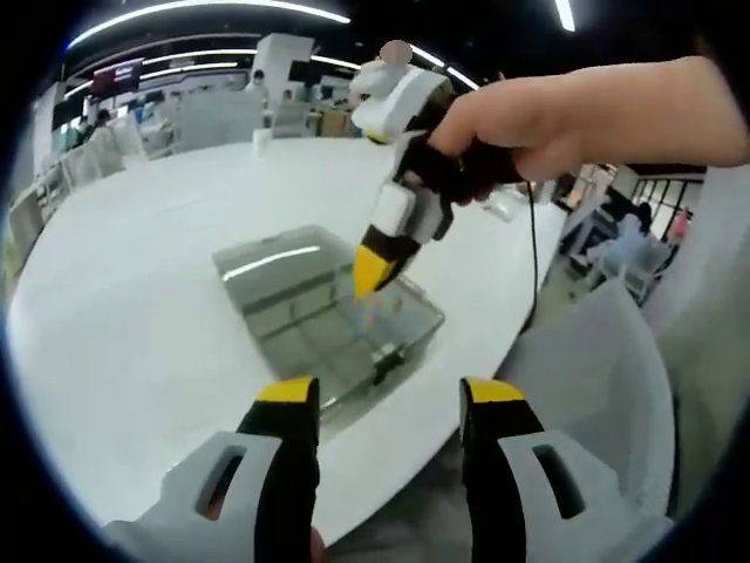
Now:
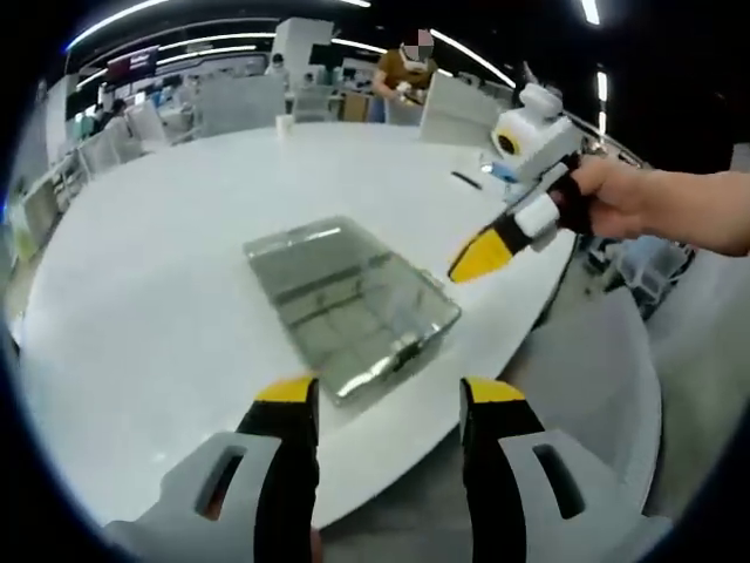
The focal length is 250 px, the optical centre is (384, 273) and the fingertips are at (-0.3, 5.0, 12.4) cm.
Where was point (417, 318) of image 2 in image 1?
[397, 326]
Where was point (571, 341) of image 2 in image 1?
[564, 341]
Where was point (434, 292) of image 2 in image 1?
[413, 298]
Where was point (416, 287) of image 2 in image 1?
[393, 294]
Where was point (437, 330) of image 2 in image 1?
[419, 337]
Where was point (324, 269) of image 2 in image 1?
[295, 277]
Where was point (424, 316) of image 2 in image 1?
[405, 323]
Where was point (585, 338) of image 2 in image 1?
[579, 335]
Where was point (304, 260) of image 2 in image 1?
[275, 270]
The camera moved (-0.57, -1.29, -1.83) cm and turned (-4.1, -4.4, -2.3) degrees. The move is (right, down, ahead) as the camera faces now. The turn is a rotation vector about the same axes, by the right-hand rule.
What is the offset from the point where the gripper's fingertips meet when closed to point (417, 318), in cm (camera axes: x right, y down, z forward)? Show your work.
Match in image 1: (397, 326)
Lens distortion: small
With the camera's turn undone = (397, 326) rotated by (4.1, 4.4, 2.3) degrees = (414, 309)
Shift in y = 309 - 318 = -9 px, too small to triangulate
Depth by eye ≈ 28.7 cm
Right of the camera = (x - centre x) * depth / focal length = (417 - 384) * 28.7 / 250 = 3.8 cm
Down from the camera = (y - centre y) * depth / focal length = (318 - 273) * 28.7 / 250 = 5.2 cm
Offset = (right, down, depth) - fingertips = (3.8, 5.2, 28.7) - (-0.3, 5.0, 12.4) = (4.1, 0.2, 16.3) cm
Between the fingers? no
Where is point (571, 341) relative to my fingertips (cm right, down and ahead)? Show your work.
Match in image 1: (564, 341)
Lens distortion: too large to triangulate
Depth by eye ≈ 22.8 cm
Right of the camera ≈ 22.2 cm
Down from the camera ≈ 8.2 cm
Offset = (right, down, depth) - fingertips = (22.2, 8.2, 22.8) - (-0.3, 5.0, 12.4) = (22.5, 3.2, 10.4) cm
Between the fingers? no
